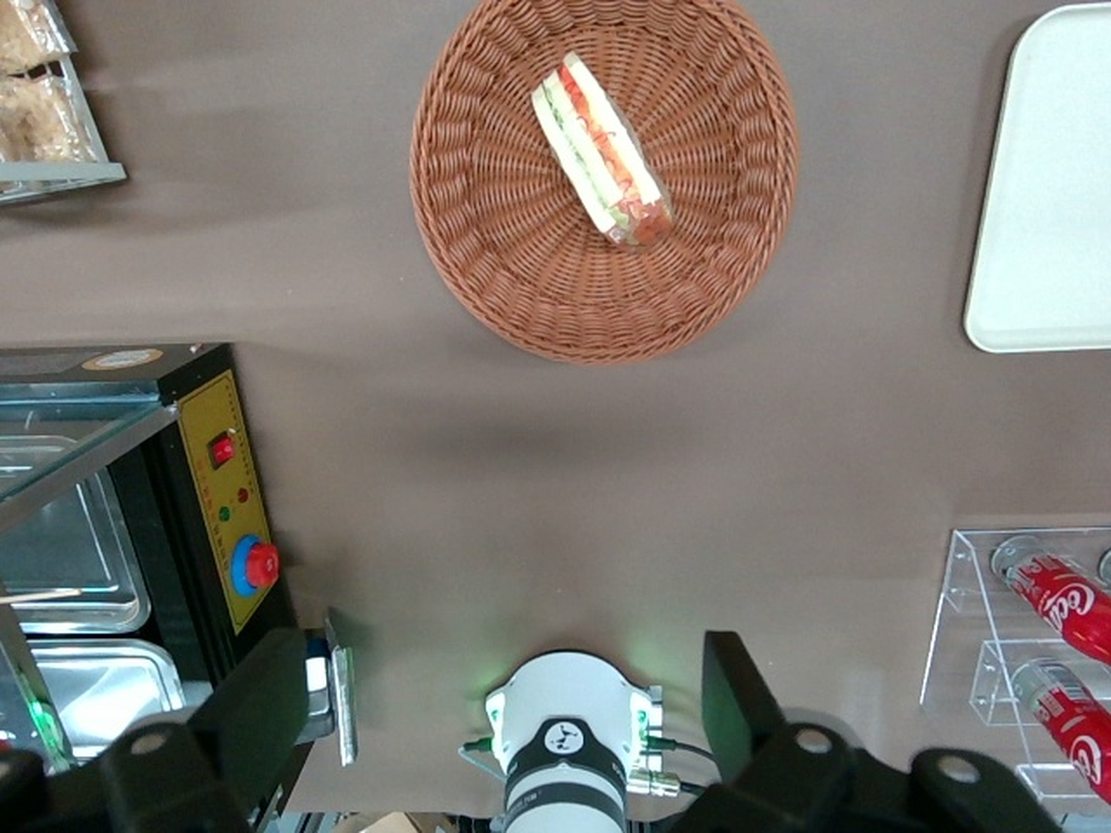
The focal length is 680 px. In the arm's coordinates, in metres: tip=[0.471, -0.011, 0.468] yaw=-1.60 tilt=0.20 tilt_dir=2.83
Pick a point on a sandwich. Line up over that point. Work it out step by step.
Sandwich: pixel (599, 148)
Where the gripper would land: (570, 305)
Error right in the picture ≈ 0.024 m
Error up in the picture ≈ 0.124 m
Picture right, in the arm's axes = (cos(yaw), sin(yaw)) = (cos(-1.60), sin(-1.60)) = (-0.029, -1.000)
Picture up, in the arm's axes = (-sin(yaw), cos(yaw)) = (1.000, -0.029)
Move = error right × picture right + error up × picture up = 0.024 × (-0.029, -1.000) + 0.124 × (1.000, -0.029) = (0.123, -0.028) m
Goal = tip + move = (0.471, -0.011) + (0.123, -0.028) = (0.594, -0.039) m
Length of the move = √(0.123² + (-0.028)²) = 0.126 m
Already lined up (within 0.02 m)? 0.126 ≥ 0.02, so no
